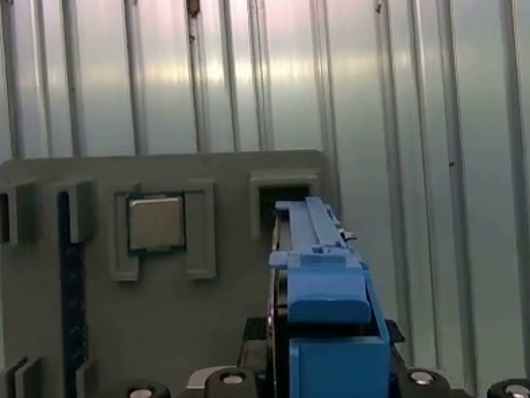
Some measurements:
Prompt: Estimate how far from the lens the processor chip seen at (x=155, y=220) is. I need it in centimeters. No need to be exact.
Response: About 32 cm.

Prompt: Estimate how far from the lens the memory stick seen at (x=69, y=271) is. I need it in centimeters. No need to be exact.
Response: About 32 cm.

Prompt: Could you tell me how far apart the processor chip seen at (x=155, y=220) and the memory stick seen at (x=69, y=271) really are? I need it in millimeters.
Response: About 60 mm.

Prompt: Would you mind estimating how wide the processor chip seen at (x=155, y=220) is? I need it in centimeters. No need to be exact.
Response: About 3 cm.

